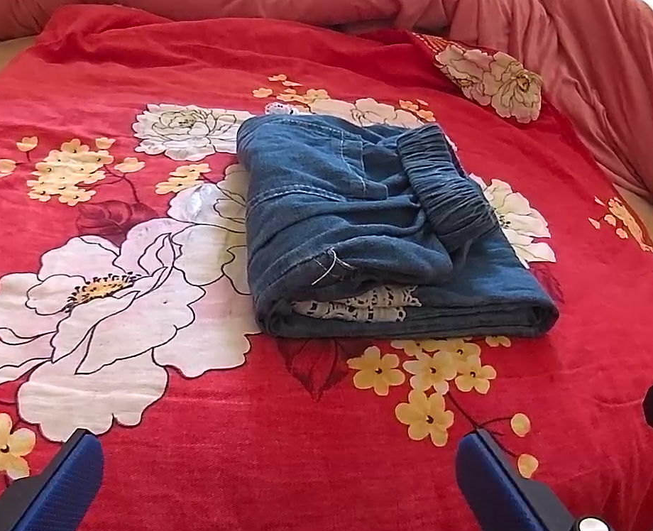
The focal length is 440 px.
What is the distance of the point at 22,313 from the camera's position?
0.18 metres

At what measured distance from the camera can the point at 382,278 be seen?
0.21 meters

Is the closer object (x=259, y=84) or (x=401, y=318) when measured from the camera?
(x=401, y=318)

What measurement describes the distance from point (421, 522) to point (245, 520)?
0.07 m

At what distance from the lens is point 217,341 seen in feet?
0.63

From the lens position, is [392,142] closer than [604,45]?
Yes

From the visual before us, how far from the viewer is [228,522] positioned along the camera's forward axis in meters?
0.14

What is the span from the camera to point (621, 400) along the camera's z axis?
223 mm

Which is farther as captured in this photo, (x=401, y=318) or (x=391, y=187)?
(x=391, y=187)

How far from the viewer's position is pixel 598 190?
47.0cm

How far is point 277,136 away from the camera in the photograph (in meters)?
0.26

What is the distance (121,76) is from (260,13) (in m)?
0.23

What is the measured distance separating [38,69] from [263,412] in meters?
0.49

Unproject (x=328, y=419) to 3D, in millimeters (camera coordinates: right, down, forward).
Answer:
(2, 63, 173)

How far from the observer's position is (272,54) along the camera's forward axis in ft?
1.73

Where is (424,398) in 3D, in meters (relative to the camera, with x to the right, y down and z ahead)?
(0.046, 0.060, 0.192)

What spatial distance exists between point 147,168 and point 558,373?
12.18 inches

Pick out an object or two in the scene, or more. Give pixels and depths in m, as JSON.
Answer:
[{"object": "blue denim pants", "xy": [383, 240], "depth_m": 0.195}]
